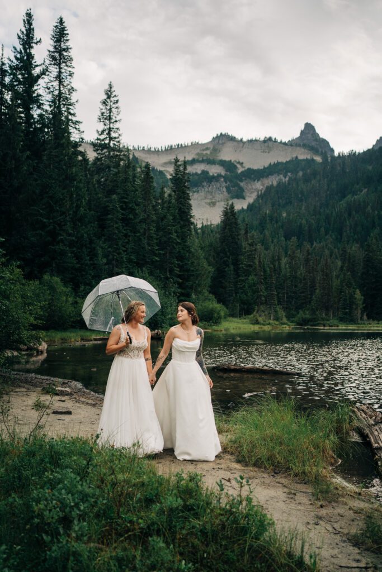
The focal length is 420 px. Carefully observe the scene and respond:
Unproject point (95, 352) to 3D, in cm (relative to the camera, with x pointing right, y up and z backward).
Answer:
(-661, -458, -2869)

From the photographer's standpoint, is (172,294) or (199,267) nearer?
(172,294)

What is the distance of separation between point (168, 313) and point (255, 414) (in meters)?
39.0

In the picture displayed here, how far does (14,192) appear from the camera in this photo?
38.6m

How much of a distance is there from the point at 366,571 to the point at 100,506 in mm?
2493

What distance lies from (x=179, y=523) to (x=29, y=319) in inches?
434

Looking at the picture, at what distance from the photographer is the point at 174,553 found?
349 cm

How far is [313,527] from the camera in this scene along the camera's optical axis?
4.75 metres

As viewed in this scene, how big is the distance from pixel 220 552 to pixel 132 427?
140 inches

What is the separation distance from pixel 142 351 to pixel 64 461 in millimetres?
2988

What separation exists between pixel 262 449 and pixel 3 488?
4.48 m

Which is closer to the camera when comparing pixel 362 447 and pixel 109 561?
pixel 109 561

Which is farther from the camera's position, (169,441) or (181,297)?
(181,297)

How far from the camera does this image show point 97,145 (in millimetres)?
62781

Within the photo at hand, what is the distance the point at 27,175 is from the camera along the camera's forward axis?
39781 millimetres

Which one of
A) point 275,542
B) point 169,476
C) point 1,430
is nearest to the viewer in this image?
point 275,542

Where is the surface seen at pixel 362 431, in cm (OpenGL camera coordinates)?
(402, -343, -977)

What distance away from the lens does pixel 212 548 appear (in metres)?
3.58

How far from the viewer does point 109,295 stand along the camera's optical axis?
775cm

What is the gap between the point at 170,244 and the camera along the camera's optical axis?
201ft

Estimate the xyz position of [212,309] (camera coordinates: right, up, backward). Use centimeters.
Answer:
(327, -357, -6381)

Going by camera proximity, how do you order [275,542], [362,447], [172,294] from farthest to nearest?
[172,294]
[362,447]
[275,542]

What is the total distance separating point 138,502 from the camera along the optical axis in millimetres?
4168
